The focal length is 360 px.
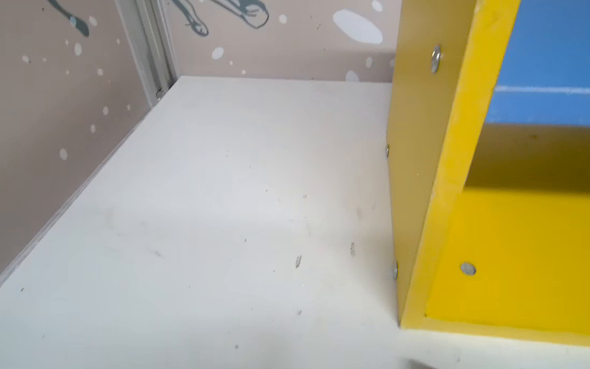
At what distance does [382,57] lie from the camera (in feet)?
1.557

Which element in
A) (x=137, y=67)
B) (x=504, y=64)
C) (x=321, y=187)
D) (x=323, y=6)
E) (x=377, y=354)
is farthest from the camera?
(x=137, y=67)

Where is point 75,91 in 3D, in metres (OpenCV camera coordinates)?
(-0.235, -0.092, 0.401)

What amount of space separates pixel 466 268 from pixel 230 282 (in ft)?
0.499

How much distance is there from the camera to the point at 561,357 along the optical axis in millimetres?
191

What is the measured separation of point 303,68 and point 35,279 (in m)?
0.377

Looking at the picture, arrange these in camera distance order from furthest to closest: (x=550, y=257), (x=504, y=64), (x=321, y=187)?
(x=321, y=187)
(x=550, y=257)
(x=504, y=64)

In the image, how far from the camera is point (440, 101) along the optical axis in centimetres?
14.0

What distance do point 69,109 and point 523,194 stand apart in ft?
1.426

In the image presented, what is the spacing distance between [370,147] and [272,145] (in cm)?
9.5

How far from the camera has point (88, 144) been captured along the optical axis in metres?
0.420

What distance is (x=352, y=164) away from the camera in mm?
327

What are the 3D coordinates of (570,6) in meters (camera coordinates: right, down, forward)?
(0.128, -0.077, 0.169)

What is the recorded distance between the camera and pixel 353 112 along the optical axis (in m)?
0.397

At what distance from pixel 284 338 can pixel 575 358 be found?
6.28 inches

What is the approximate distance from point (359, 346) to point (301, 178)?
14.8cm

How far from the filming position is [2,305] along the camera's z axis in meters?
0.243

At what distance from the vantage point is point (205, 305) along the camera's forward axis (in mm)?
230

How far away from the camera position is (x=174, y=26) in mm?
506

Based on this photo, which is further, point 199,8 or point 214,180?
point 199,8

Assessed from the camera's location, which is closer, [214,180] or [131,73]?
[214,180]

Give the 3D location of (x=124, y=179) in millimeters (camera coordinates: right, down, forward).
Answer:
(-154, -3, 335)
